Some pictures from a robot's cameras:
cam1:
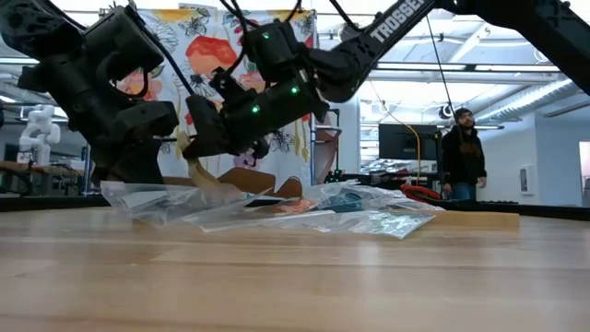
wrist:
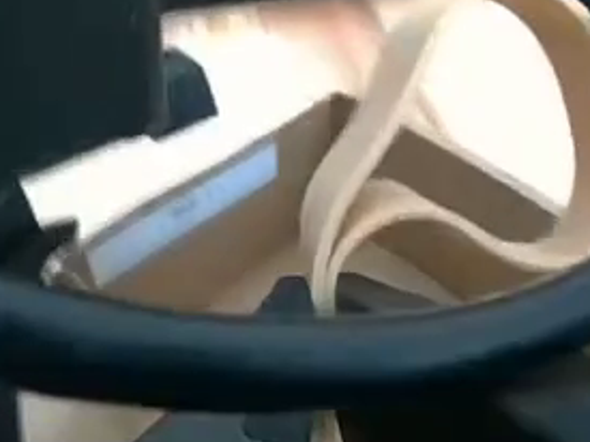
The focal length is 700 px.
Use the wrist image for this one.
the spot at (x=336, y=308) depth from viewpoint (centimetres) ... 9.3
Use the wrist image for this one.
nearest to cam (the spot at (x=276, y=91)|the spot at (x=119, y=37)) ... spot at (x=119, y=37)
